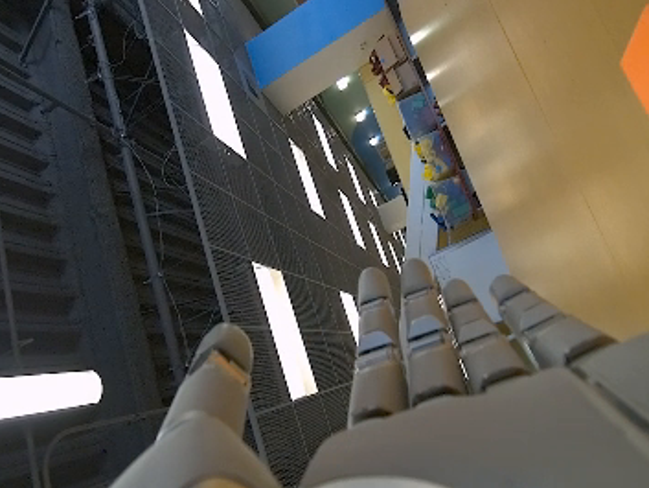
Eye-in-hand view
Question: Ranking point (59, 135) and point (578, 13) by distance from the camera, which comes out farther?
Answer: The more distant is point (59, 135).

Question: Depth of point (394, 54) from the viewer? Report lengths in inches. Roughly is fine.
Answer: 234 inches.

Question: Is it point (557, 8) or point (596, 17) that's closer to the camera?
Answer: Point (596, 17) is the nearer one.

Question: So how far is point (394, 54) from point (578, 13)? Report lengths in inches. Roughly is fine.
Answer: The distance is about 239 inches.

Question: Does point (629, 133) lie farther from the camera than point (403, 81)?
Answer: no

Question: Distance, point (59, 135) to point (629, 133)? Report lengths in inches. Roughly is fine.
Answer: Roughly 152 inches.

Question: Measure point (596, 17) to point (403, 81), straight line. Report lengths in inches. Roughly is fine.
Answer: It's about 230 inches.

